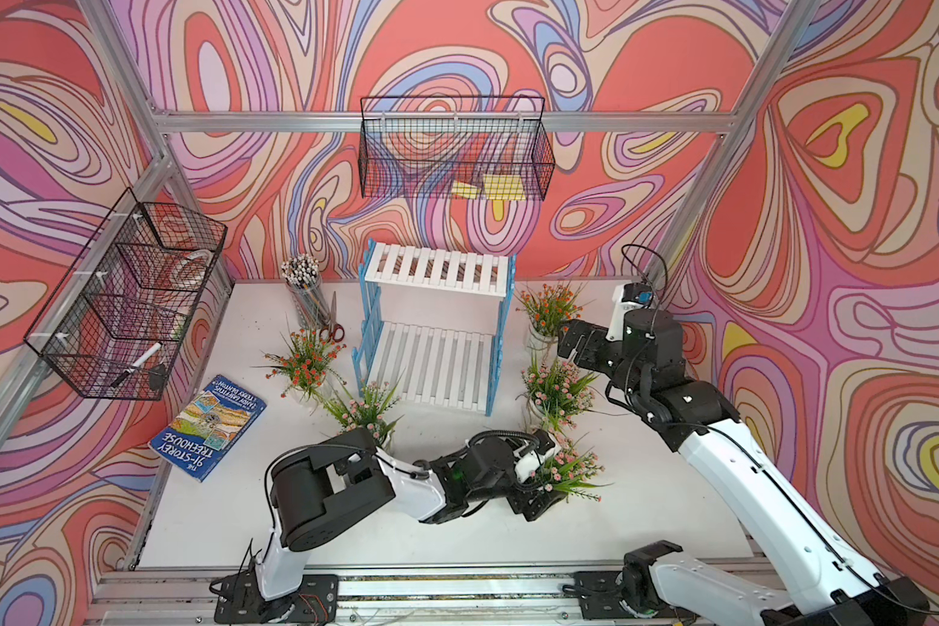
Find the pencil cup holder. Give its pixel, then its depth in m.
(300, 272), 0.986 m
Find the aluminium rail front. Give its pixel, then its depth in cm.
(530, 616), 74.0 cm
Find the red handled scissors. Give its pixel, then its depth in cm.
(334, 332), 111.1 cm
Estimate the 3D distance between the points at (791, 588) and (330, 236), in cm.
105.6
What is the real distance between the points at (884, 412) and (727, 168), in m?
0.58
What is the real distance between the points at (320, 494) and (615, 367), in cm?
43.3
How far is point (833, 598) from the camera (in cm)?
38.8
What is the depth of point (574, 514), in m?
0.84
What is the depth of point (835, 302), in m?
0.71
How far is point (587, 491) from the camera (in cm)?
73.4
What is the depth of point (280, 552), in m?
0.54
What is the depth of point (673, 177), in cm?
104.2
